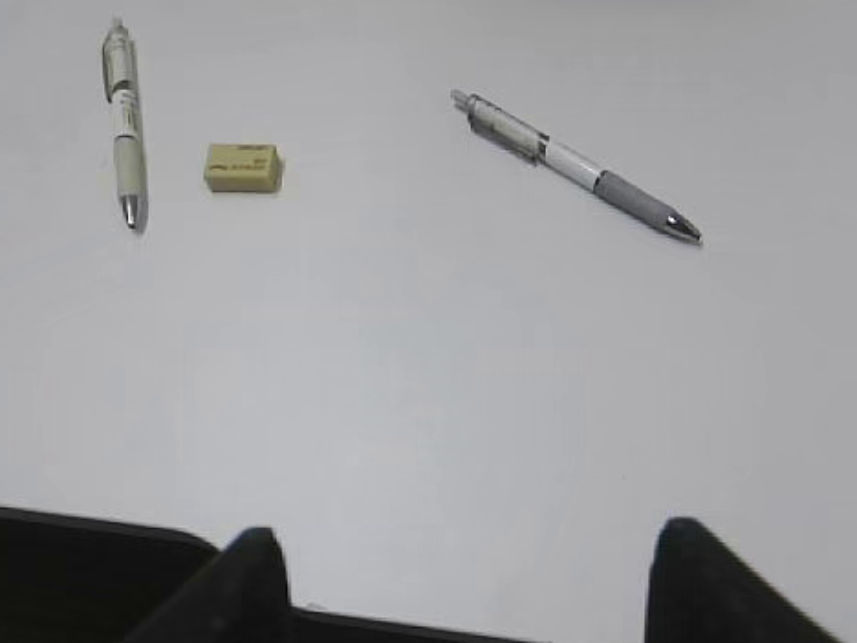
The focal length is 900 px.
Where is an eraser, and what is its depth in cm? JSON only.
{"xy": [238, 169], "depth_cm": 42.9}
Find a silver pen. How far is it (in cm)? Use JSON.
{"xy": [489, 119], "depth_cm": 43.7}
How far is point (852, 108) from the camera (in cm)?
43.4
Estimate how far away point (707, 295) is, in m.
0.391
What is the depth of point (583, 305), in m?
0.393
